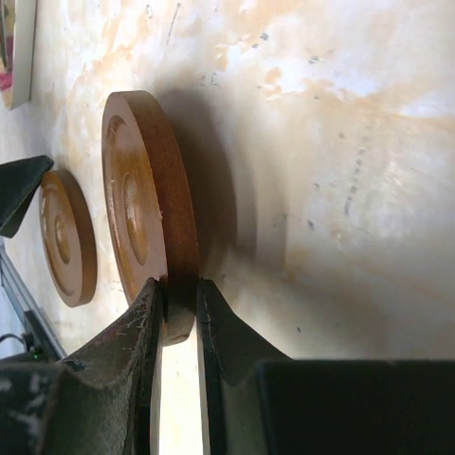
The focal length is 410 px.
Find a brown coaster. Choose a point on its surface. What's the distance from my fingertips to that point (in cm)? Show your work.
Where the fingertips would meet: at (185, 286), depth ≈ 14.9 cm
Brown coaster: at (150, 209), depth ≈ 14.4 cm
Ahead = object depth − fingertip depth = 14.4 − 14.9 = -0.5 cm
Right of the fingertips ≈ -1.2 cm
Down from the fingertips ≈ -2.8 cm
Distance = √(ahead² + right² + down²) = √((-0.5)² + (-1.2)² + (-2.8)²) = 3.1 cm
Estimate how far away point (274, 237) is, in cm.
13.4
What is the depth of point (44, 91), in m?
0.34
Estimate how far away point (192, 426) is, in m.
0.20
